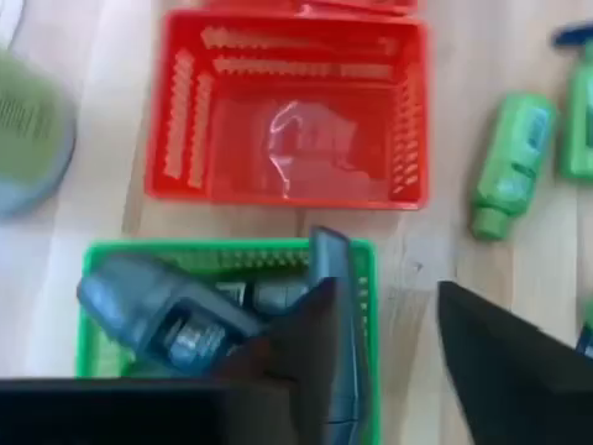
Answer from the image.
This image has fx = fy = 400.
Should a rope on the dark grey tube at pixel <157, 314> be pulled leftwards to centre it in the frame? -> no
To bring the dark grey tube at pixel <157, 314> within the gripper's grasp, should the gripper travel toward the camera image's left side? -> yes
